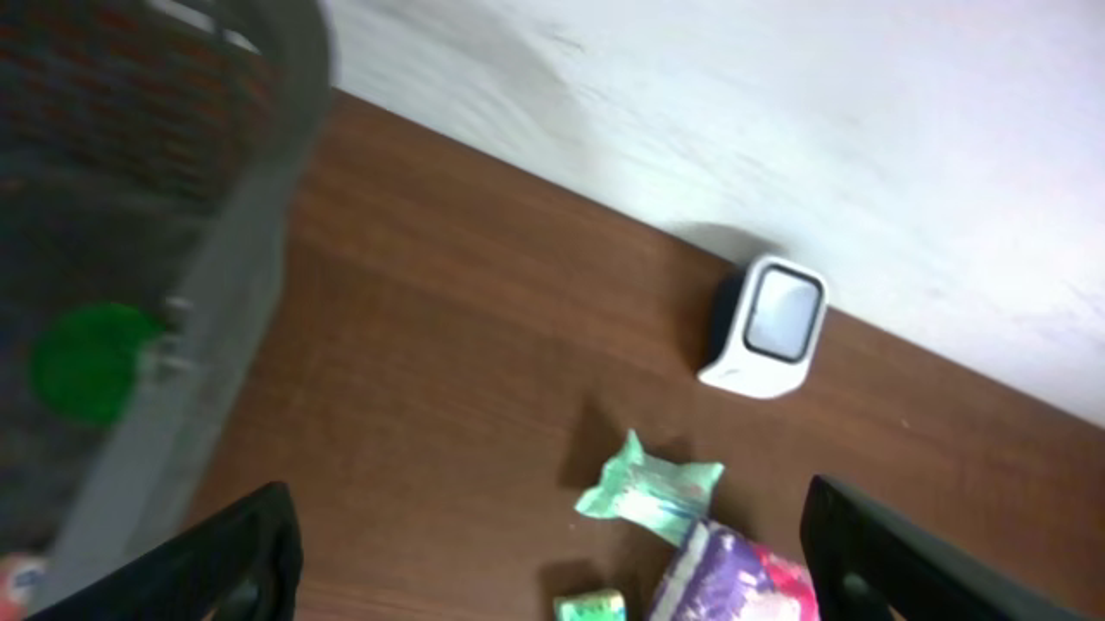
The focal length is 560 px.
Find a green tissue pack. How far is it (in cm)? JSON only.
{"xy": [653, 492], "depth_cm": 47.2}
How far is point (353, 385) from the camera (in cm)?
46.0
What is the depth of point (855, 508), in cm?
8.1
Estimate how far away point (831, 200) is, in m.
0.48
